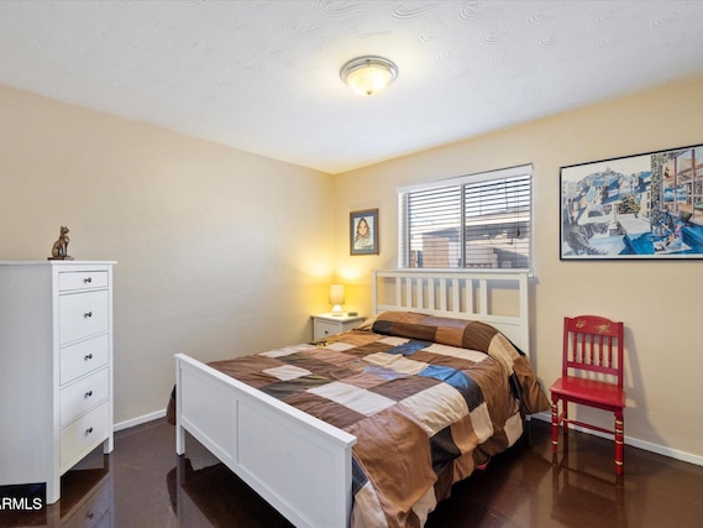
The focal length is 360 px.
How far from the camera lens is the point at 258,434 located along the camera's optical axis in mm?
1744

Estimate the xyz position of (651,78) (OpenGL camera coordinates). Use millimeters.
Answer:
(1899, 1173, -2267)

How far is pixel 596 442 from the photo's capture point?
2587 mm

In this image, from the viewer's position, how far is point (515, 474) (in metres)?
2.20

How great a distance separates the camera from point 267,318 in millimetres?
3808

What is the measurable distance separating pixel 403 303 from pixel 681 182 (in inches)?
91.4

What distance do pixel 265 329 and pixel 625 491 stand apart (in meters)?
3.09

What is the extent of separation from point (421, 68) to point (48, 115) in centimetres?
255

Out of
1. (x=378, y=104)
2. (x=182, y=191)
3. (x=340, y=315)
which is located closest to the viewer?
(x=378, y=104)

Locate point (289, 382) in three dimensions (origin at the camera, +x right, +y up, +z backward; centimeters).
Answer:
(-36, -69, -208)

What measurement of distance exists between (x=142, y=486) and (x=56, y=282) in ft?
4.18

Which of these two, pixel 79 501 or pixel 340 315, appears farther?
pixel 340 315

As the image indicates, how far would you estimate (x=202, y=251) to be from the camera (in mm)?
3282

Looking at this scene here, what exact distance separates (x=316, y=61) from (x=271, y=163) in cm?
194

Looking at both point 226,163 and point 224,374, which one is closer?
point 224,374

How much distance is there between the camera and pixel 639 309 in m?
2.49

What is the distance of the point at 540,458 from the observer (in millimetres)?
2387

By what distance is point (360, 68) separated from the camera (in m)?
2.06

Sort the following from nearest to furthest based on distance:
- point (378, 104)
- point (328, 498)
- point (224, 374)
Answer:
point (328, 498), point (224, 374), point (378, 104)

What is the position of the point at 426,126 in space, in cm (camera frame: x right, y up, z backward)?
(64, 117, -304)

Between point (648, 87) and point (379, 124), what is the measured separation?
1.83 meters

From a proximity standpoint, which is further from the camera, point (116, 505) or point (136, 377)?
point (136, 377)

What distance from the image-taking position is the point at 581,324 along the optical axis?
2652mm
